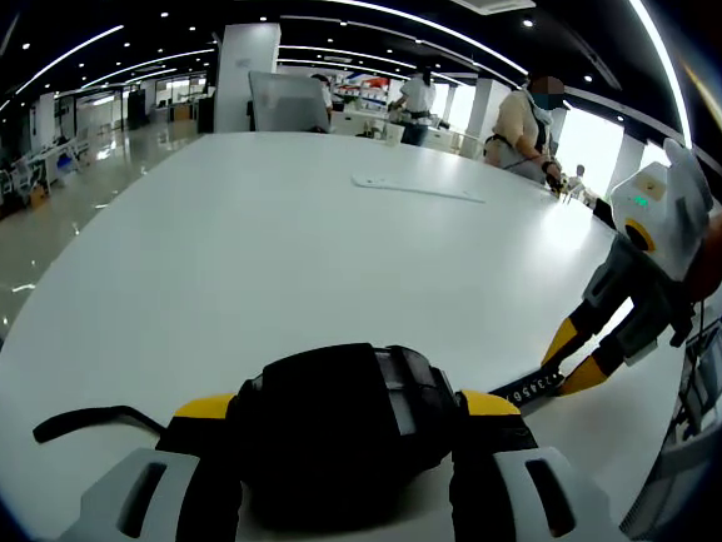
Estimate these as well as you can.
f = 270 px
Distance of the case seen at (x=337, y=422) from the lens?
6.5 centimeters
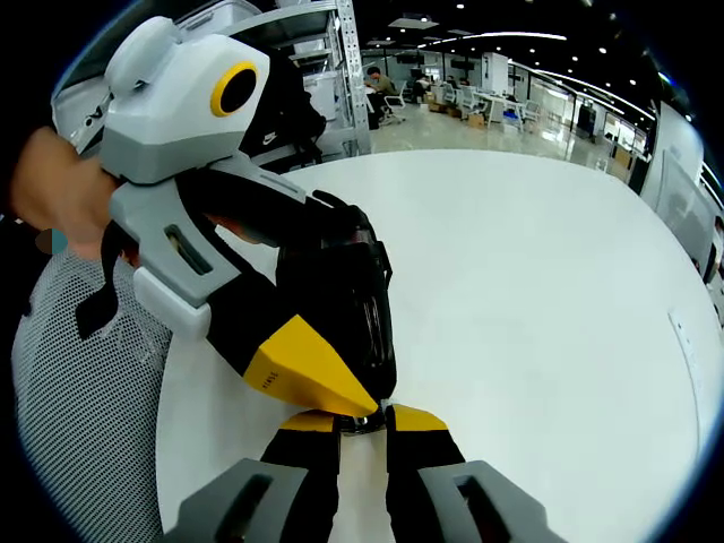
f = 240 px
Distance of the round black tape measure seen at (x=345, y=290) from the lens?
9.7 centimeters
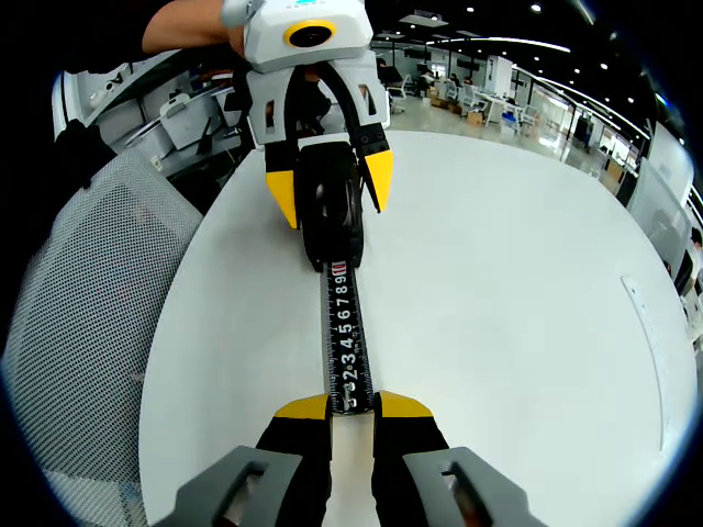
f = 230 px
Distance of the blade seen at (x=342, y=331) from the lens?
14.0 centimeters
